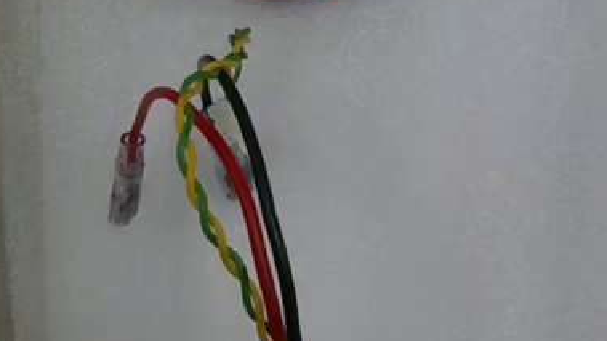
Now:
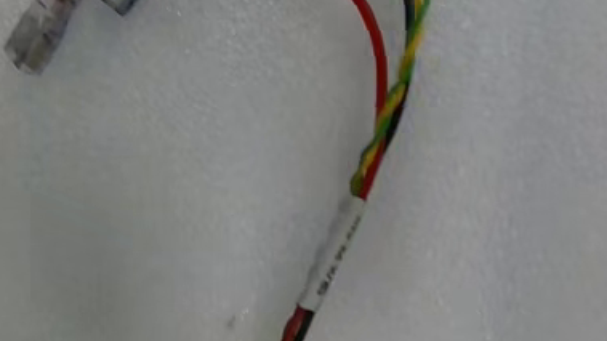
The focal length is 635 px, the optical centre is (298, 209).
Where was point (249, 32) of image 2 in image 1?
[351, 203]
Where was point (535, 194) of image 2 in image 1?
[570, 331]
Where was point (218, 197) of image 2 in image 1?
[319, 326]
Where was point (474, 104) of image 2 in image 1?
[522, 260]
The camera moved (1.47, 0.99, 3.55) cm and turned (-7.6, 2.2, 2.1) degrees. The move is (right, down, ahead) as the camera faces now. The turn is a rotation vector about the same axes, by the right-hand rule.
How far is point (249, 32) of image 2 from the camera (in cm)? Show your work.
Match in image 1: (351, 203)
Lens distortion: small
Without the rotation = (351, 203) rotated by (7.6, -2.2, -2.1) degrees = (325, 117)
Shift in y = 117 - 32 = 85 px
Pixels from centre = 117 - 209 = -92 px
Depth = (focal length × move down - pixels from centre × move ahead) / shift = (635 × 0.99 - (-92) × 3.55) / 85 = (628.65 - (-326.6)) / 85 = 955.25 / 85 = 11.2 cm
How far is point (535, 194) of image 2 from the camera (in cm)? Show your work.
Match in image 1: (570, 331)
Lens distortion: small
Without the rotation = (570, 331) rotated by (7.6, -2.2, -2.1) degrees = (540, 235)
Shift in y = 235 - 194 = 41 px
Pixels from centre = 235 - 209 = 26 px
Depth = (focal length × move down - pixels from centre × move ahead) / shift = (635 × 0.99 - 26 × 3.55) / 41 = (628.65 - 92.3) / 41 = 536.35 / 41 = 13.1 cm
